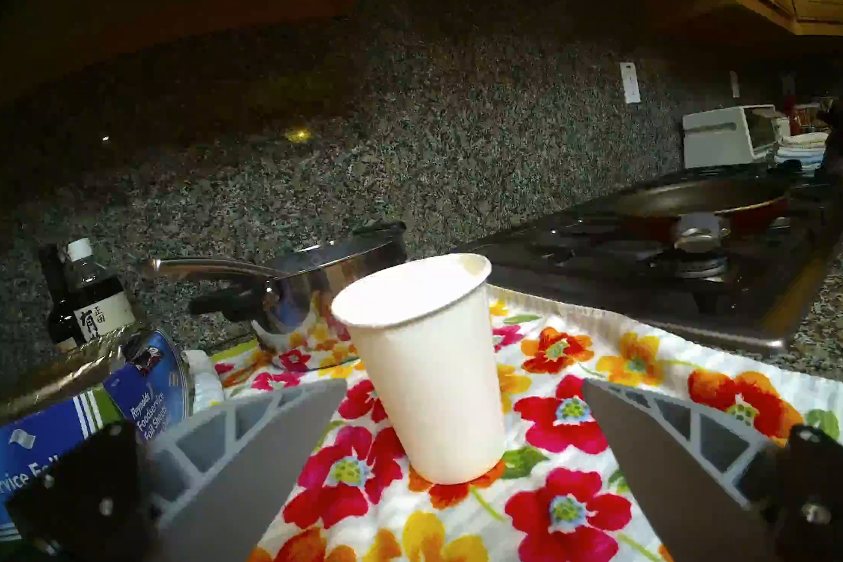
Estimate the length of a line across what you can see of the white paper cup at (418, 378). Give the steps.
True span ≈ 12.2 cm
Edges: (409, 262), (427, 479)
Apparent span = √((427 − 409)² + (479 − 262)²) = 218 px
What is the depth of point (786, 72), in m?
1.560
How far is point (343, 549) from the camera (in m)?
0.158
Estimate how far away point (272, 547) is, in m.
0.166
